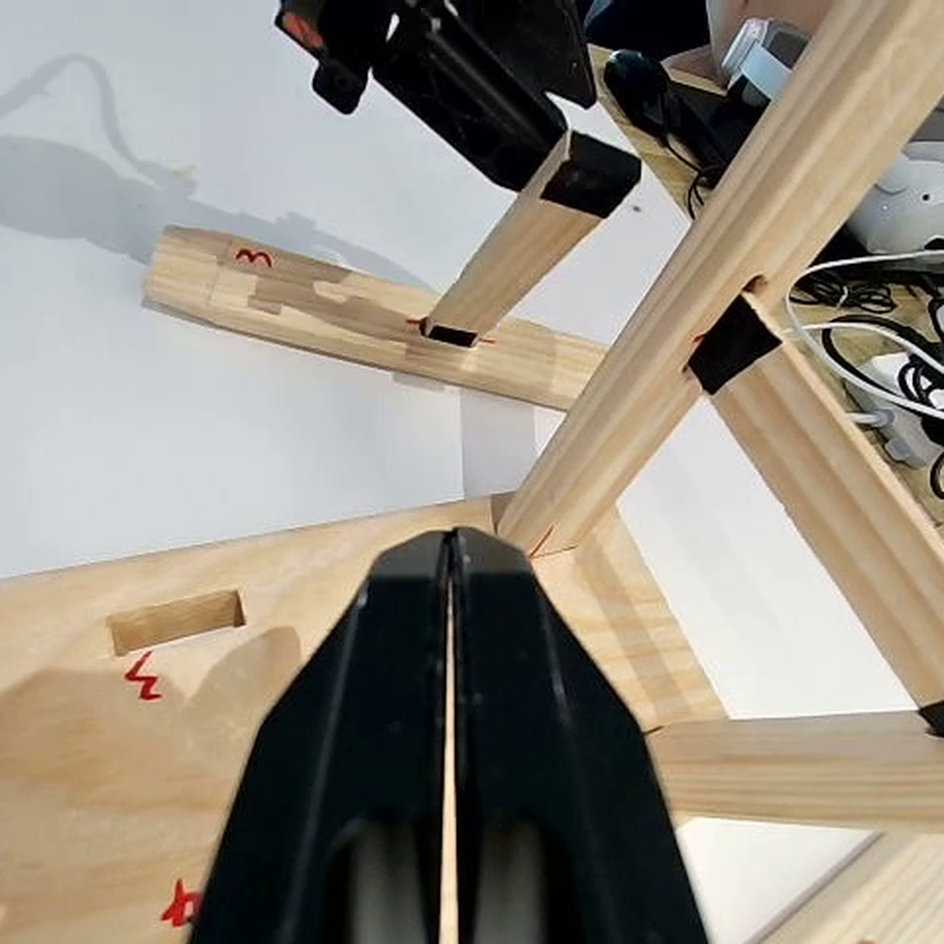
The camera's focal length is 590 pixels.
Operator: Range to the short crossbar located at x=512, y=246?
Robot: Estimated at 221 millimetres.
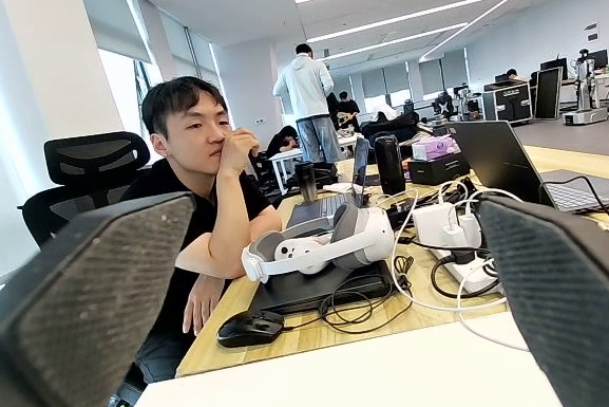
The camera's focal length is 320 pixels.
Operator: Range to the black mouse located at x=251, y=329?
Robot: Estimated at 488 millimetres.
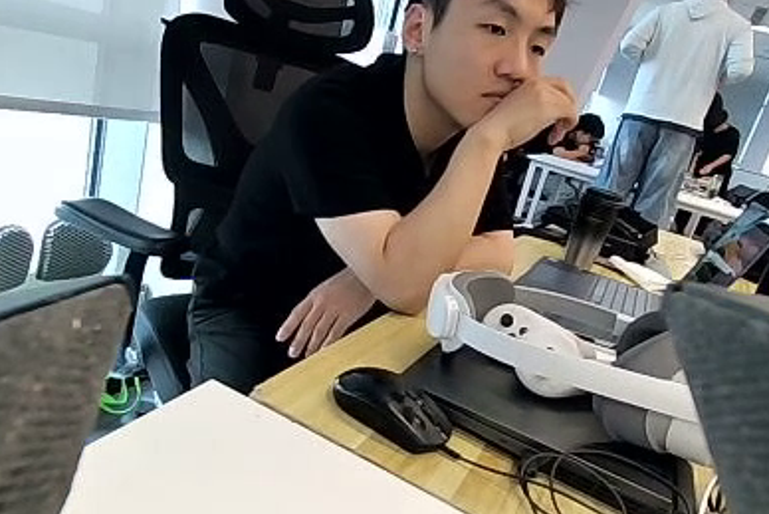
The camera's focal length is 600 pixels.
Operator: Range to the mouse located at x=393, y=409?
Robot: Estimated at 476 millimetres.
